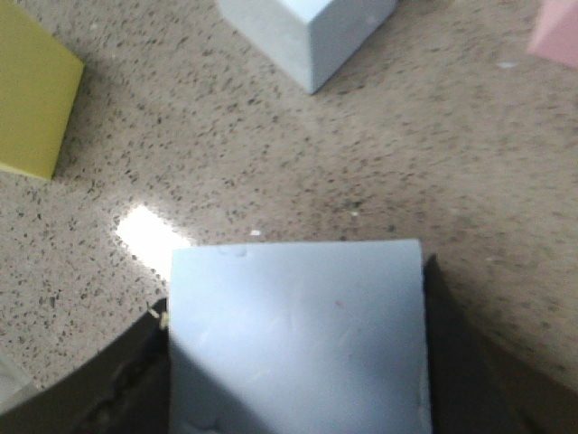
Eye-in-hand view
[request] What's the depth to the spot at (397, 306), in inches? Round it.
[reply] 4 in
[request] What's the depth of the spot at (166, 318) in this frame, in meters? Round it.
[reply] 0.11 m
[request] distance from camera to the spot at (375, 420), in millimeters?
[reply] 97 mm
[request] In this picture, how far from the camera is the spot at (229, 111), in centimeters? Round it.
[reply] 21 cm
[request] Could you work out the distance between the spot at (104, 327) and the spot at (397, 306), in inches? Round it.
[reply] 6 in
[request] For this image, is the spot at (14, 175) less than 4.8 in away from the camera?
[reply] no
